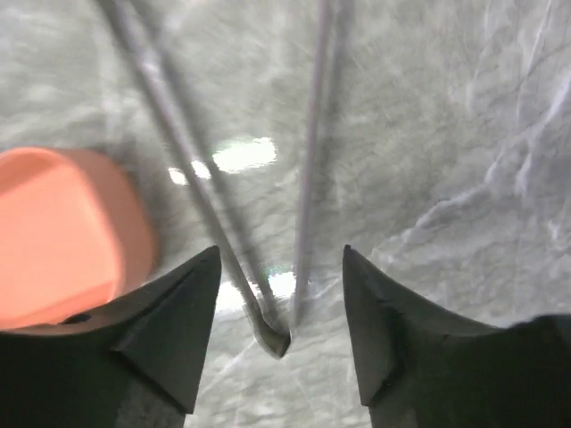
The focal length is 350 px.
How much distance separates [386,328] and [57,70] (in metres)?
0.248

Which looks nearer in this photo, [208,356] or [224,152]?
[224,152]

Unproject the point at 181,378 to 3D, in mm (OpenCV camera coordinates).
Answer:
(-32, 48, 99)

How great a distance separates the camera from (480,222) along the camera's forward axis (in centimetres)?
18.9

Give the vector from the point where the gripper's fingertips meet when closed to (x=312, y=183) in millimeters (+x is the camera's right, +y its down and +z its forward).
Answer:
(17, -35, 53)

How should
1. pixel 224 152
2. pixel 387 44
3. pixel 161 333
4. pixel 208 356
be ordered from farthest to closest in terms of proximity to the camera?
1. pixel 208 356
2. pixel 224 152
3. pixel 387 44
4. pixel 161 333

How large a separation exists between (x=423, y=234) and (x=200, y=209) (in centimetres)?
13.3

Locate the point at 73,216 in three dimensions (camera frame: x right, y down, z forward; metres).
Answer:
(-0.145, 0.003, 0.231)

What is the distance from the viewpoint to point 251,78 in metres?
0.198

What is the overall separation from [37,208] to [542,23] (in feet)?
1.030

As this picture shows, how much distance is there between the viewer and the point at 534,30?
0.554 feet

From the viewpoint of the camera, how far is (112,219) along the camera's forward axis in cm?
18.8

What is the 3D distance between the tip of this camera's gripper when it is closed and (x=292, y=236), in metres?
0.061

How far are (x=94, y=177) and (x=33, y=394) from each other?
163mm

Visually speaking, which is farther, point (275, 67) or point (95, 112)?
point (95, 112)

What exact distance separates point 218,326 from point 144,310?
158mm

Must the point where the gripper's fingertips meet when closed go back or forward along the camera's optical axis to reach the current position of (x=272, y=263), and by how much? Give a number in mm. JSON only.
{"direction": "forward", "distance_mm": 66}

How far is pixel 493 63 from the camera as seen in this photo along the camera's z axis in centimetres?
17.4

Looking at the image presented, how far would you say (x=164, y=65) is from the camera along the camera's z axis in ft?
0.674

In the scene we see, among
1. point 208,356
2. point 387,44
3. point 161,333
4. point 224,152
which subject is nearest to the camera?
point 161,333

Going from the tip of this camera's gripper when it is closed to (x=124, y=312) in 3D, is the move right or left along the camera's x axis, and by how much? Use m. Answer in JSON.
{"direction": "left", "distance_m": 0.033}

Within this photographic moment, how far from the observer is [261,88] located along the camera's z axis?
197 millimetres

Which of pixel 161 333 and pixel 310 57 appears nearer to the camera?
pixel 161 333

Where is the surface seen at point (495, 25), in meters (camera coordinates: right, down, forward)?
(0.100, -0.092, 0.171)

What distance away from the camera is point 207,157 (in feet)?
0.691

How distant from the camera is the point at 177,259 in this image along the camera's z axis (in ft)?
0.743

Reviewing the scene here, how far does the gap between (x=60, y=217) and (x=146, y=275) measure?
76 mm
